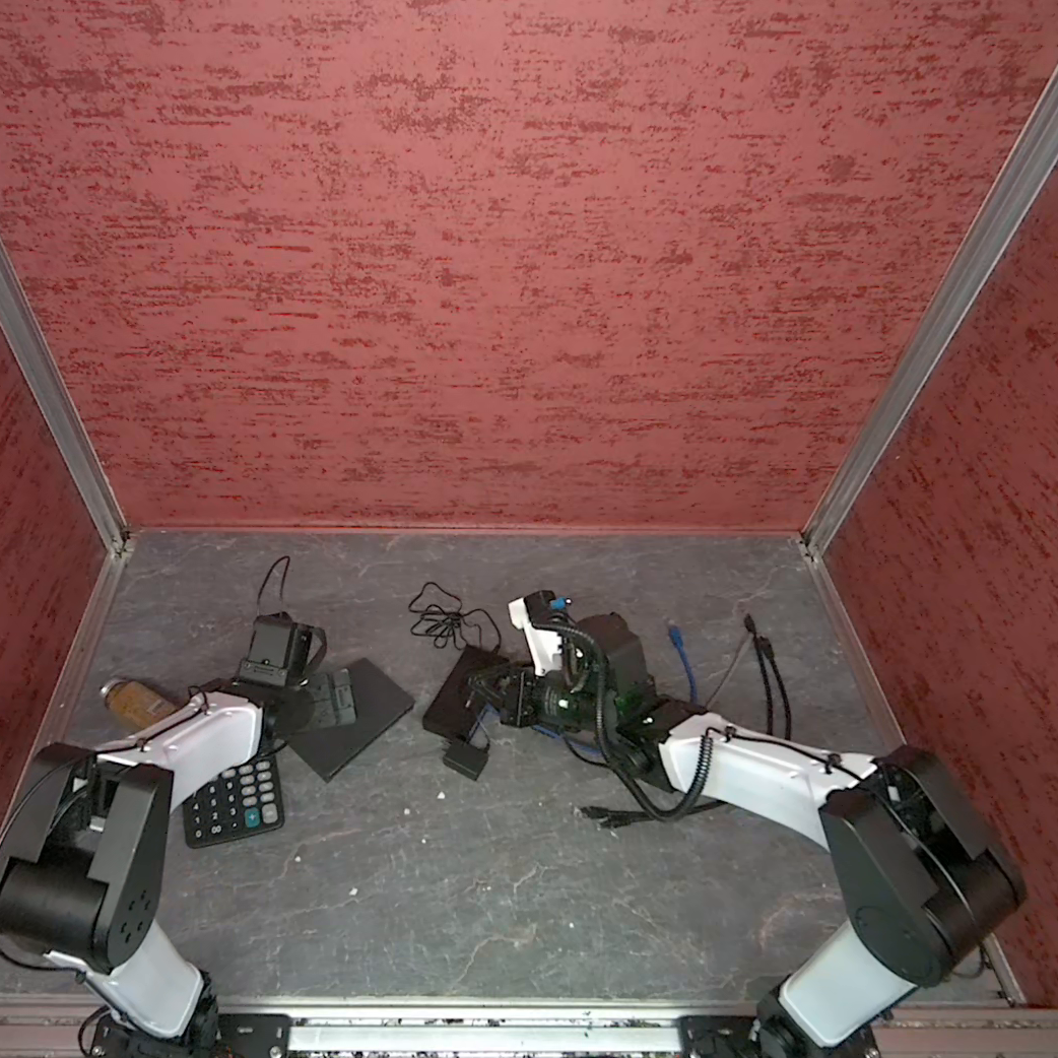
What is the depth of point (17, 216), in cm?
88.2
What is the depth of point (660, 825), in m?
0.915
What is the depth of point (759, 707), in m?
1.034
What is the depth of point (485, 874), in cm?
87.9
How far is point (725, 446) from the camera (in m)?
1.140
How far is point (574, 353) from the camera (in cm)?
100.7
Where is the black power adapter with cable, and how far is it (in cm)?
(438, 610), 113.1 cm
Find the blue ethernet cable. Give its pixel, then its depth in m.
(672, 627), 1.114 m
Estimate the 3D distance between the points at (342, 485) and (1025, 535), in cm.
90.5
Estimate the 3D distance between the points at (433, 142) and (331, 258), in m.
0.179
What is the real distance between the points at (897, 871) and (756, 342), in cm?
77.0
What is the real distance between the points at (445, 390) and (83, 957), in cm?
82.8
